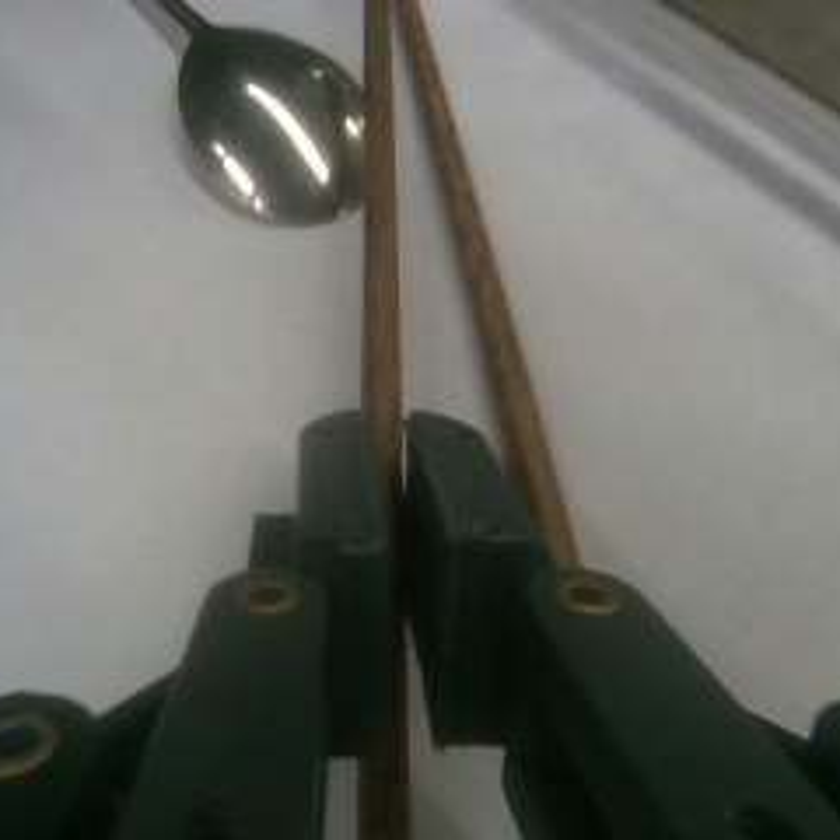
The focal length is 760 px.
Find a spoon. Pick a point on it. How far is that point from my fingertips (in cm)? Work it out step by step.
Where the fingertips would meet: at (377, 464), depth ≈ 11.2 cm
Spoon: at (271, 96), depth ≈ 15.5 cm
Ahead = object depth - fingertip depth = 15.5 - 11.2 = 4.3 cm
Right of the fingertips ≈ -1.8 cm
Down from the fingertips ≈ -7.3 cm
Straight-line distance = √(ahead² + right² + down²) = √(4.3² + (-1.8)² + (-7.3)²) = 8.7 cm
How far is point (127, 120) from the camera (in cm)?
16.0
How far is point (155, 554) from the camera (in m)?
0.12
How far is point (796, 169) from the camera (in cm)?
15.1
